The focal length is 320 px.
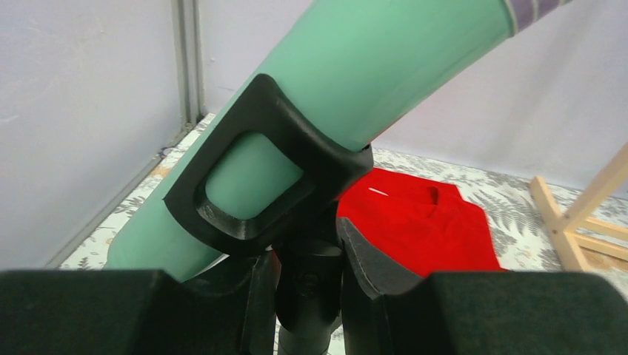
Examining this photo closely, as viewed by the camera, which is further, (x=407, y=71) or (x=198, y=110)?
(x=198, y=110)

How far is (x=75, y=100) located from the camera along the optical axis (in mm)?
326

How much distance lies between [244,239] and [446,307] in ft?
0.195

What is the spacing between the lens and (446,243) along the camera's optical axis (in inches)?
13.94

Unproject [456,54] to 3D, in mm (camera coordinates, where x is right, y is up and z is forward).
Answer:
(30, 27, 67)

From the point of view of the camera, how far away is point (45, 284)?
0.033m

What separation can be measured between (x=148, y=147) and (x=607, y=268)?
0.658m

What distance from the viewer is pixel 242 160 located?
2.90 inches

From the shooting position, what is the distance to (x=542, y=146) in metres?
0.555

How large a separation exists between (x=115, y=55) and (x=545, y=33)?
577 millimetres

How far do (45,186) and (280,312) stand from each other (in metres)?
0.325

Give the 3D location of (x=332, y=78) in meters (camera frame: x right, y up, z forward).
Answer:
(0.004, 0.021, 0.066)

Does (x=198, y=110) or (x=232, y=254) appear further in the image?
(x=198, y=110)

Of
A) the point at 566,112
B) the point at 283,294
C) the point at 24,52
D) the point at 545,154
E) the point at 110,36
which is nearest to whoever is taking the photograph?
the point at 283,294

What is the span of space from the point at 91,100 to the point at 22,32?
94mm

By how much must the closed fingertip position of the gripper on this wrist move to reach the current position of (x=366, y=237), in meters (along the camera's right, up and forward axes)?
(0.059, -0.043, 0.202)

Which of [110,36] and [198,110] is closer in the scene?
[110,36]

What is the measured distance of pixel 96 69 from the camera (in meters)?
0.345

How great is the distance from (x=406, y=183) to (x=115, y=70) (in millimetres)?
398

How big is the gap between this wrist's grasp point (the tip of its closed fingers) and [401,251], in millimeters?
218

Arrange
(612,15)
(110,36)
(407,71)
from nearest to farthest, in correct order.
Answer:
1. (407,71)
2. (110,36)
3. (612,15)

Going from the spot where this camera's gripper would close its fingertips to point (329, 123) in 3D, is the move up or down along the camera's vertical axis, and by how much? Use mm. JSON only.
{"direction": "up", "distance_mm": 31}

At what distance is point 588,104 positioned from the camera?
50.4cm

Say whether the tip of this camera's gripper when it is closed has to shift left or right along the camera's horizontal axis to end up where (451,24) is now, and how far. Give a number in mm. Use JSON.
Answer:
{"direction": "right", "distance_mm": 29}

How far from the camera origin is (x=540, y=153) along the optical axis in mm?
563

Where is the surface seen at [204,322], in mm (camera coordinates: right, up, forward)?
(-16, -20, 45)

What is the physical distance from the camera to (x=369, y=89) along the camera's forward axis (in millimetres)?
68
